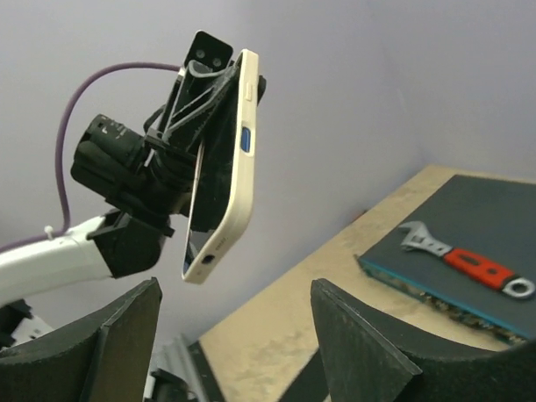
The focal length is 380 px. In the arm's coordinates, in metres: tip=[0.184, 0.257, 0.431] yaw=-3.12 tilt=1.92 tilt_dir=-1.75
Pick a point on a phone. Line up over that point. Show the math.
Phone: pixel (219, 213)
Where the gripper would land: below the image
Error right in the image ≈ -0.004 m
Error up in the image ≈ 0.034 m
Image right, in the arm's axes = (cos(yaw), sin(yaw)) = (cos(-3.12), sin(-3.12)) = (-1.000, -0.022)
Image up, in the arm's axes = (-sin(yaw), cos(yaw)) = (0.022, -1.000)
Move = error right × image right + error up × image up = -0.004 × (-1.000, -0.022) + 0.034 × (0.022, -1.000) = (0.005, -0.034) m
Goal = tip + move = (0.184, 0.257) + (0.005, -0.034) = (0.189, 0.223) m
Distance to move = √(0.005² + (-0.034)²) = 0.034 m
Lined up already (within 0.02 m)? 0.034 ≥ 0.02, so no
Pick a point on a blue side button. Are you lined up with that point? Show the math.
Blue side button: pixel (246, 130)
Where the gripper would land: below the image
Error right in the image ≈ 0.021 m
Error up in the image ≈ 0.071 m
Image right, in the arm's axes = (cos(yaw), sin(yaw)) = (cos(-3.12), sin(-3.12)) = (-1.000, -0.022)
Image up, in the arm's axes = (-sin(yaw), cos(yaw)) = (0.022, -1.000)
Move = error right × image right + error up × image up = 0.021 × (-1.000, -0.022) + 0.071 × (0.022, -1.000) = (-0.019, -0.071) m
Goal = tip + move = (0.184, 0.257) + (-0.019, -0.071) = (0.165, 0.186) m
Distance to move = √((-0.019)² + (-0.071)²) = 0.073 m
Lined up (within 0.02 m)? 0.073 ≥ 0.02, so no
